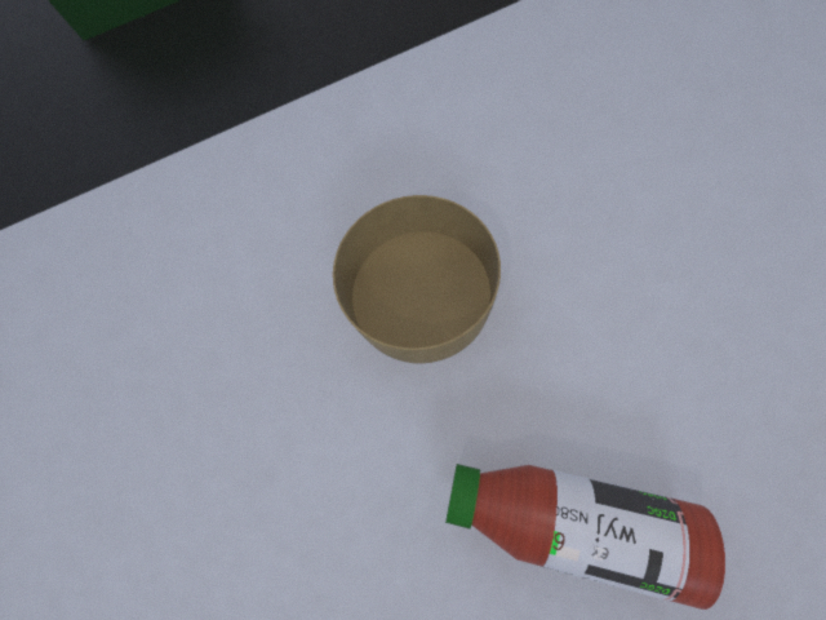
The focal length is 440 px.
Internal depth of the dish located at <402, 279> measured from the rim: 4.1 centimetres
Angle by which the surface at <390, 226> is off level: 87 deg
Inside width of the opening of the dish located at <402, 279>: 9.6 centimetres
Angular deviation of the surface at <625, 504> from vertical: 49 deg
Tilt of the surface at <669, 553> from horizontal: 3 deg
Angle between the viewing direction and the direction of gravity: 20 deg
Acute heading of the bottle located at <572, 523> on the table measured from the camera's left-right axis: 13 deg
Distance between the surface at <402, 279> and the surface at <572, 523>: 17.3 centimetres
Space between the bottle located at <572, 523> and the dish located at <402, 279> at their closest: 6.1 centimetres
